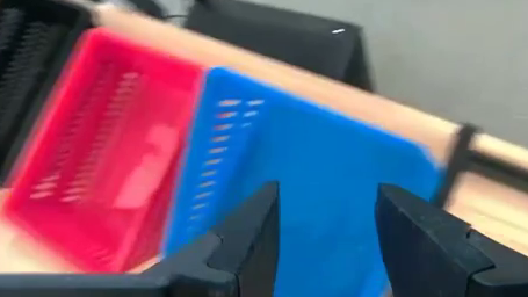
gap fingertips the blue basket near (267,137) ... 13.5 centimetres
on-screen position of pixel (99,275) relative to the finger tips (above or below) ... below
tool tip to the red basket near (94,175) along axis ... 18.7 centimetres
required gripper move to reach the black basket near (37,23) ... left: 26.6 centimetres; up: 2.7 centimetres; forward: 28.1 centimetres
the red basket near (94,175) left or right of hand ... left
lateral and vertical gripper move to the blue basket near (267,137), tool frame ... left: 3.1 centimetres; down: 3.2 centimetres
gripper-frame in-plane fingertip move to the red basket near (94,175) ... left: 18.4 centimetres; down: 9.1 centimetres
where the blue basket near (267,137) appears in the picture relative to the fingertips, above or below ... above
